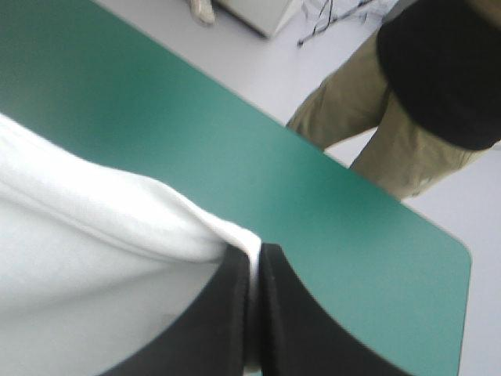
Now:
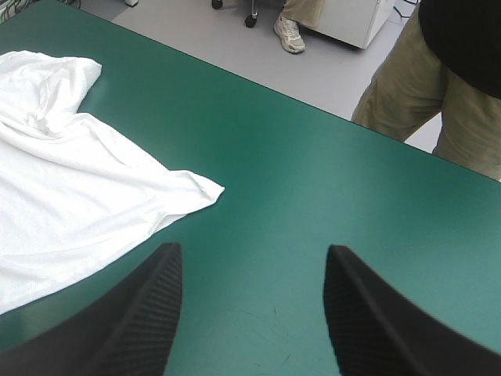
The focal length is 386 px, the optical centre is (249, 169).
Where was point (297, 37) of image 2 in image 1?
[208, 7]
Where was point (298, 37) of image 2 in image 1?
[210, 8]
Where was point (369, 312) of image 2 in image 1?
on the gripper
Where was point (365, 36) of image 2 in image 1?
[274, 23]
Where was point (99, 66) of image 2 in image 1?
out of view
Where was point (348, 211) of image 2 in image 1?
[262, 211]
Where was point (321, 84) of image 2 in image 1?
[227, 62]
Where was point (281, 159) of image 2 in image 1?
[200, 148]
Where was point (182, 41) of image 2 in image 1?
out of view
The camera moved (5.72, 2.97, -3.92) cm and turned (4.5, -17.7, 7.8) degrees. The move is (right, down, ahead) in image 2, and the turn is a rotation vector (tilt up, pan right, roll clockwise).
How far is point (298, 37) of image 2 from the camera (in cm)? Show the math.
Match in image 1: (210, 8)
Lens distortion: small
Corrected for the turn = (210, 8) rotated by (-4.5, 17.7, -7.8) degrees = (310, 40)
Parallax in x = 310 - 298 = 12 px
Pixels from centre = 310 - 249 = 61 px
Depth = (focal length · move right - pixels from centre · move ahead) / parallax = (386 · 5.72 - 61 · (-3.92)) / 12 = (2207.92 - (-239.12)) / 12 = 2447.04 / 12 = 203.9 cm
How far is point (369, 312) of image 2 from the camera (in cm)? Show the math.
Match in image 1: it moves with the camera, so can't triangulate
Depth by eye ≈ 8.3 cm
